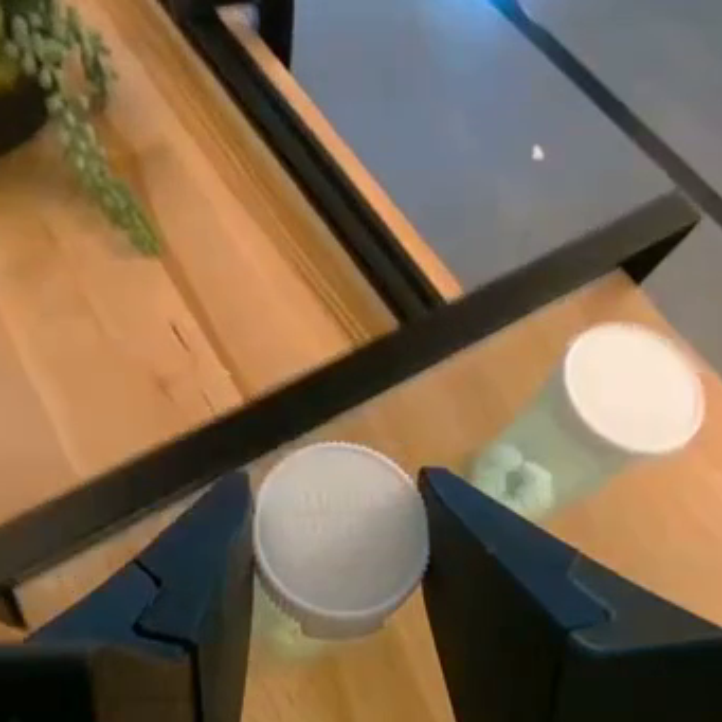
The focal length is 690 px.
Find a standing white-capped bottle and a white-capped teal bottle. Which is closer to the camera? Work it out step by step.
Standing white-capped bottle: pixel (632, 396), depth ≈ 12.3 cm
White-capped teal bottle: pixel (339, 536), depth ≈ 9.6 cm
Compare the depths: 9.6 < 12.3
Closer: white-capped teal bottle
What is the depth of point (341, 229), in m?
0.395
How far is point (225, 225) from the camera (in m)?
0.398
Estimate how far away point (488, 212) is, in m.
1.557
